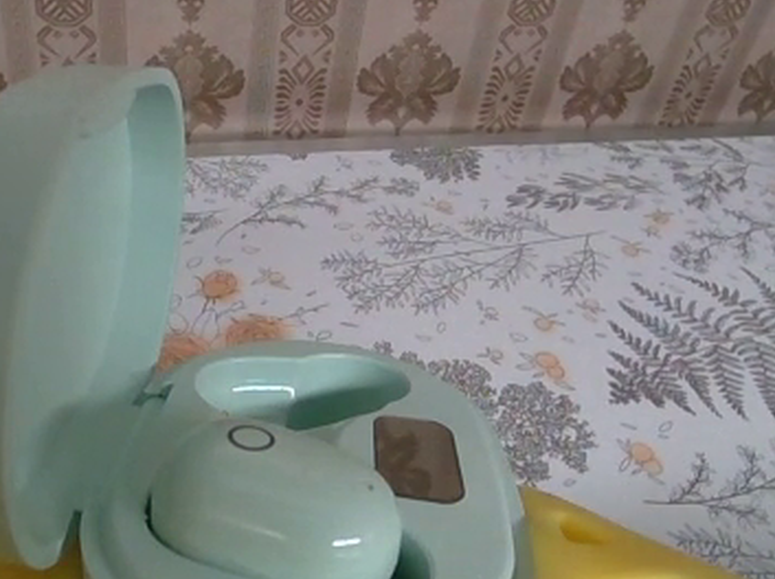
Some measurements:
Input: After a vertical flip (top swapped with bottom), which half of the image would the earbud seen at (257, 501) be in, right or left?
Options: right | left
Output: left
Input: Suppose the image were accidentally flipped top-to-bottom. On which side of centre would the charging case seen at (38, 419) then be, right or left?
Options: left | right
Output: left
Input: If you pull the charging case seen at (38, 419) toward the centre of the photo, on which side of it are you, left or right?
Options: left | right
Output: right
